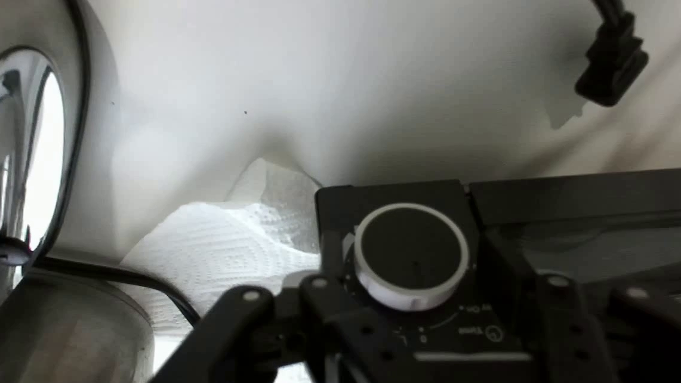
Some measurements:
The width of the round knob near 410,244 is 4.1 centimeters.
